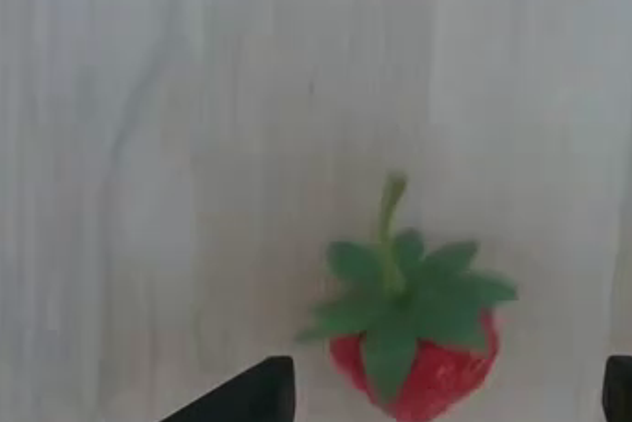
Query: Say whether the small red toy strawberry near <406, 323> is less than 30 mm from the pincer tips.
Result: Yes.
